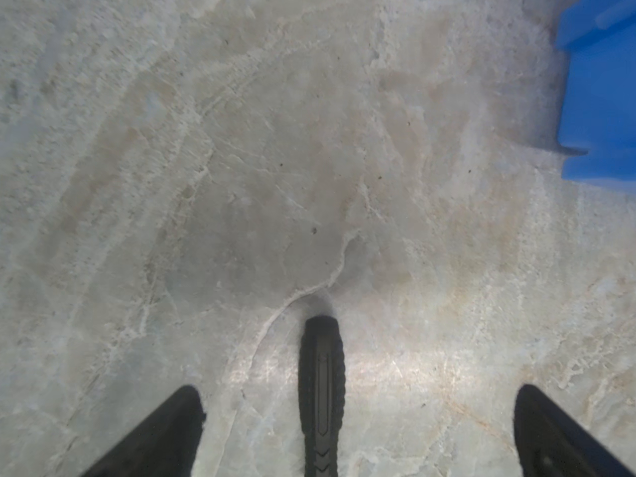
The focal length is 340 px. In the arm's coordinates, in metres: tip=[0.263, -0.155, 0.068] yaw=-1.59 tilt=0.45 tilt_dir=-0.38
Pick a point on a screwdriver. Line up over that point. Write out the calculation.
Screwdriver: pixel (323, 407)
Spot straight below the gripper: (336, 329)
Gap right in the image ≈ -0.005 m
Gap up in the image ≈ -0.029 m
Image right, in the arm's axes = (cos(yaw), sin(yaw)) = (cos(-1.59), sin(-1.59)) = (-0.019, -1.000)
Image up, in the arm's axes = (-sin(yaw), cos(yaw)) = (1.000, -0.019)
Move = gap right × image right + gap up × image up = -0.005 × (-0.019, -1.000) + (-0.029) × (1.000, -0.019) = (-0.029, 0.006) m
Goal = tip + move = (0.263, -0.155) + (-0.029, 0.006) = (0.234, -0.149) m
Length of the move = √((-0.029)² + 0.006²) = 0.030 m
Lined up before the move (within 0.02 m)? 0.030 ≥ 0.02, so no
